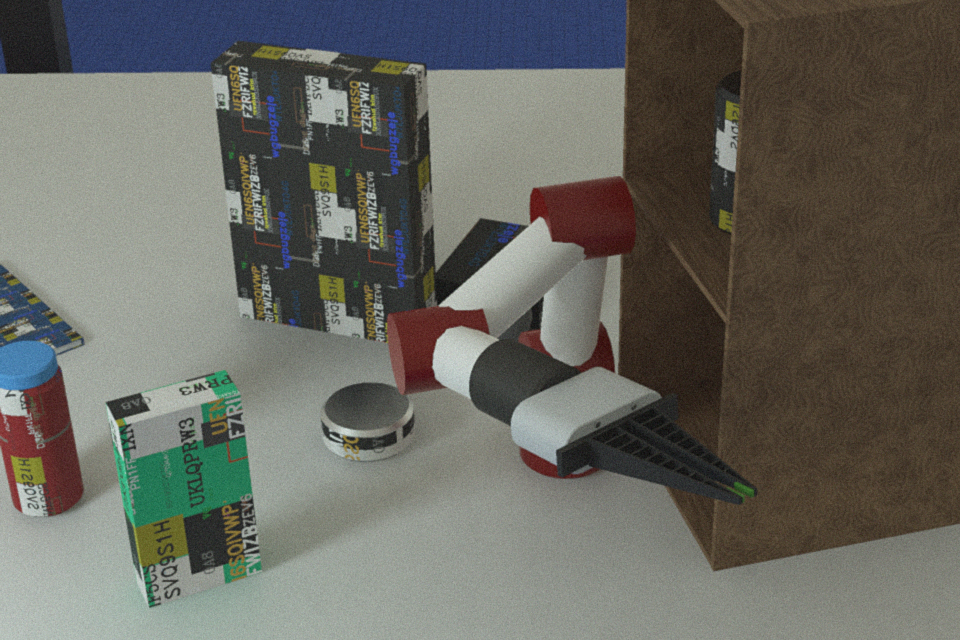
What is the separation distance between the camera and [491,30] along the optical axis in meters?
4.84

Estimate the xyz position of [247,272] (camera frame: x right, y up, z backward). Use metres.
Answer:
(-0.235, 0.048, -1.692)

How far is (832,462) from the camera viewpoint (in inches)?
52.84

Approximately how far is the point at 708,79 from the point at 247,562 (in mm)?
557

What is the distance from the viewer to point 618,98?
2163mm

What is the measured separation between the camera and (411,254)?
1611 millimetres

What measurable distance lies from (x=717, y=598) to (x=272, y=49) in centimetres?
67.1

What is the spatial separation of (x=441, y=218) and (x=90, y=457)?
0.54m

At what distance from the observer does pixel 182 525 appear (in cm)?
132.3

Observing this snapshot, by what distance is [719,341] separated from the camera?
155.8cm

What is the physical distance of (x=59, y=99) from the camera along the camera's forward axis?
2.20 m

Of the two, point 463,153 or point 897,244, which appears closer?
point 897,244

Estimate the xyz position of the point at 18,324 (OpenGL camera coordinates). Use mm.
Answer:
(-471, -5, -1707)

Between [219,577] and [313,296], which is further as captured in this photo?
[313,296]

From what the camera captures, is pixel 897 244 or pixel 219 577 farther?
pixel 219 577

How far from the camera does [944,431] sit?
135.6cm

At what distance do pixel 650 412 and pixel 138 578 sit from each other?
18.38 inches

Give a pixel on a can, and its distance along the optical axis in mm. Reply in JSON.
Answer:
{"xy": [367, 422], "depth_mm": 1501}
